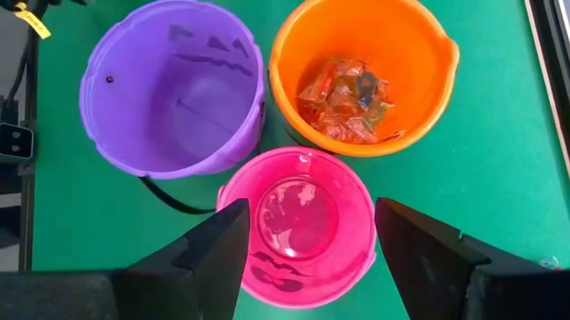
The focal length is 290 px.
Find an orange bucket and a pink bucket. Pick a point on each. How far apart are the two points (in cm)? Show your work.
Orange bucket: at (385, 32), depth ≈ 30.6 cm
Pink bucket: at (312, 257), depth ≈ 36.8 cm
Offset in the image plane ≈ 26.9 cm
Depth offset = 36.8 - 30.6 = 6.2 cm
Straight-line distance = √(offset in the image plane² + depth offset²) = √(26.9² + 6.2²) = 27.6 cm
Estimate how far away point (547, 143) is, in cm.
38.2
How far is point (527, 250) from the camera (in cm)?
36.4
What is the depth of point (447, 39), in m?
0.260
